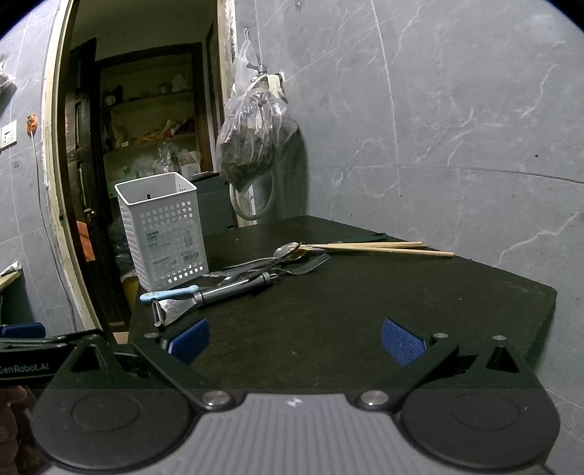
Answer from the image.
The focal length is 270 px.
depth order the surface at <304, 445> vs the surface at <439, 280> - farther:
The surface at <439, 280>.
depth order the surface at <373, 306> vs the surface at <401, 124> - farther:
The surface at <401, 124>.
depth order the surface at <386, 106> vs the surface at <288, 314> - farther:
The surface at <386, 106>.
point-to-point distance the surface at <386, 106>–the surface at <439, 280>:
335 mm.
distance between the surface at <304, 445> and the surface at <122, 170>:
2247 mm.
depth at the surface at <122, 170>:
1711 mm.
true distance the surface at <401, 124> to the surface at <373, 306>:
338 mm.
